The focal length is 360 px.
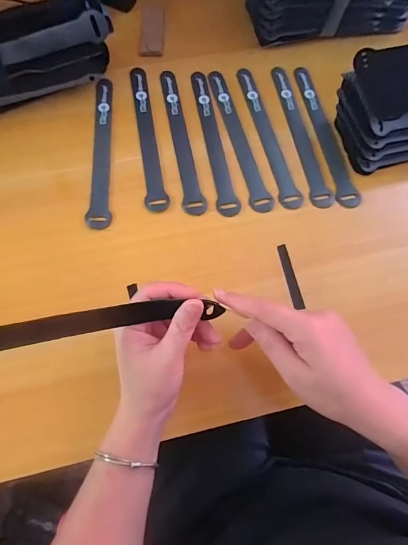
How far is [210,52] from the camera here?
481 mm

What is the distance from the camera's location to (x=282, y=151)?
1.422 feet

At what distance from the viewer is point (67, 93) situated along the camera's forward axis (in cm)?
44.8

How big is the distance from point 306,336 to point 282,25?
42.5cm

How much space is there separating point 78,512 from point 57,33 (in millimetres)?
458

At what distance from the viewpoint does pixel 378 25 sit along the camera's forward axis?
1.681 feet

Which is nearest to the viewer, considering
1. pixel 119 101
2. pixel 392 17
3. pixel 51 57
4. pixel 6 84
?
pixel 6 84

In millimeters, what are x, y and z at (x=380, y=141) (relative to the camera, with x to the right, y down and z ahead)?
(192, -142, 391)

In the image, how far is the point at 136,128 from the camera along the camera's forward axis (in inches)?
17.22

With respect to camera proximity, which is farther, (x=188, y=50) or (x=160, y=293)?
(x=188, y=50)

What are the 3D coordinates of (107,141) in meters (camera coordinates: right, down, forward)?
(-0.116, -0.156, 0.428)

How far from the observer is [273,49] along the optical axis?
49.3cm

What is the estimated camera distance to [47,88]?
42.0cm

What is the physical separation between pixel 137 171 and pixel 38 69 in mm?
152

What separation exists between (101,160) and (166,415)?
0.957 ft

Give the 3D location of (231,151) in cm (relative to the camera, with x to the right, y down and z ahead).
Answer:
(3.3, -14.4, 42.9)

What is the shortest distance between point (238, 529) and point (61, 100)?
495mm

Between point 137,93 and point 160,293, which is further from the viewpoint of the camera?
point 137,93

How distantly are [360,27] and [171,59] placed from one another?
0.902ft

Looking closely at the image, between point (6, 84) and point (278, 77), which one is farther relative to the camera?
point (278, 77)

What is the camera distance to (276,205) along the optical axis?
40.5 centimetres

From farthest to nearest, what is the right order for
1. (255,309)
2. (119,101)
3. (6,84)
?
(119,101) > (6,84) > (255,309)

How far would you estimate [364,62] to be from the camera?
38.9 cm
